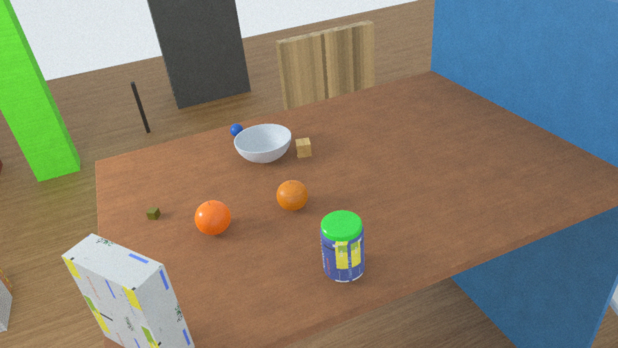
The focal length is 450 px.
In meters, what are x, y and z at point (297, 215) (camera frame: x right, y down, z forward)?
(-0.028, 0.102, 1.127)

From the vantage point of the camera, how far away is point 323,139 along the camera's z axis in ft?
4.662

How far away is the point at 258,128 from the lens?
4.614 feet

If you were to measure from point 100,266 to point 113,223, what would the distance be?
0.474 m

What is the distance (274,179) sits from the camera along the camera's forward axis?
4.145ft

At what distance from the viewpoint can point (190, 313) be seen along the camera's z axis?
90.5cm

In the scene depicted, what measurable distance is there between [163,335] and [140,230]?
1.440ft

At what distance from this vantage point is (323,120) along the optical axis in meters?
1.527

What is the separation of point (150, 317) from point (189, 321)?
7.10 inches

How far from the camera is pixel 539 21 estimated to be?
1262mm

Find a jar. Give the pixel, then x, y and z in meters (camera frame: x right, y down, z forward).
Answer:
(343,246), at (0.065, 0.138, 0.871)

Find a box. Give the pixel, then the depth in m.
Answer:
(127, 295), 0.695 m

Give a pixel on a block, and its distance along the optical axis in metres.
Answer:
(303, 148), 1.329 metres

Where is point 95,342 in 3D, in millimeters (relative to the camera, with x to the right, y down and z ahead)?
(-944, 742, 2008)

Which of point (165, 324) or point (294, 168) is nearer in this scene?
point (165, 324)

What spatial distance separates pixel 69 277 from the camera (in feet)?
7.723

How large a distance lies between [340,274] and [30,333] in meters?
1.851

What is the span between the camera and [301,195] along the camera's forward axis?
1.106 m

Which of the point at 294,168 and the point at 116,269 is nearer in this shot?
the point at 116,269

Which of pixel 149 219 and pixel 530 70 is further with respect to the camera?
pixel 530 70

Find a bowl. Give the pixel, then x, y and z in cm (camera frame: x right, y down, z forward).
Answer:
(263, 142), at (-14.2, -9.7, 141.1)
